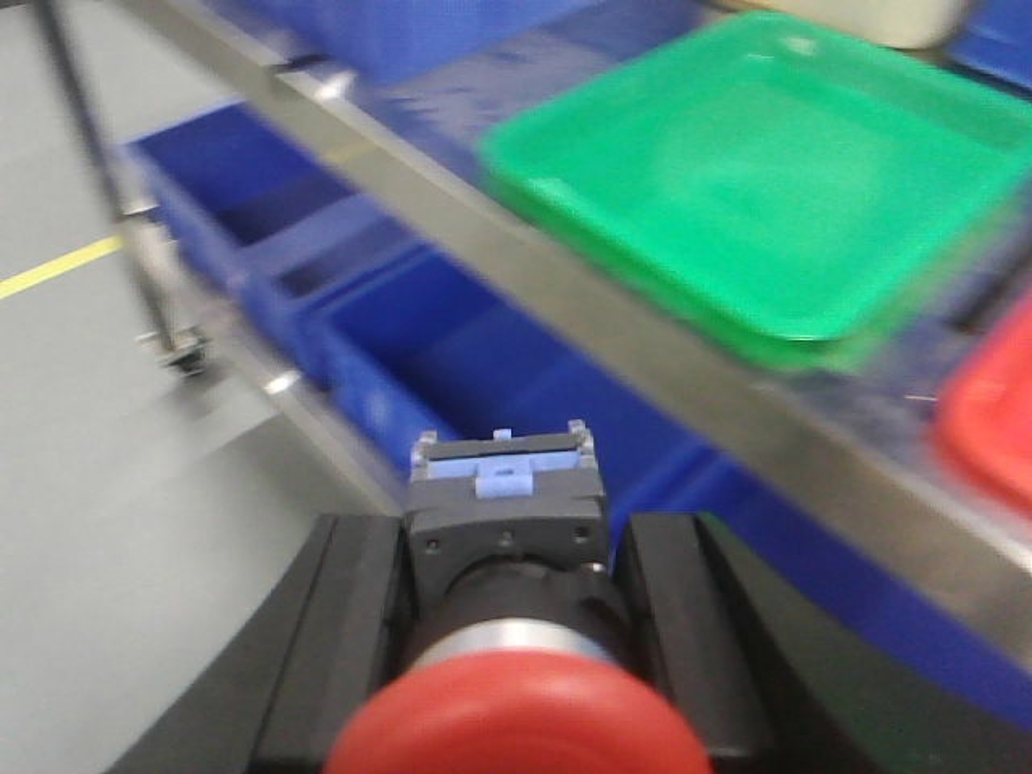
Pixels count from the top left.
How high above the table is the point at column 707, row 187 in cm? around 0.0 centimetres
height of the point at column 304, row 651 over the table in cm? around 18.9 centimetres
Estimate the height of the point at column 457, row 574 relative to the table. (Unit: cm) around 17.5 centimetres
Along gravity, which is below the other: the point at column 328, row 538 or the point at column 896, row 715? the point at column 328, row 538
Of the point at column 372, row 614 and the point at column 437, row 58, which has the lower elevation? the point at column 437, row 58
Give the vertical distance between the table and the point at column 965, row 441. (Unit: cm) around 1.9 centimetres
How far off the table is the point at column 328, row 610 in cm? around 18.6 centimetres
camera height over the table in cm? around 27.3 centimetres
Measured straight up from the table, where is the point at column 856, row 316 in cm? around 2.6 centimetres
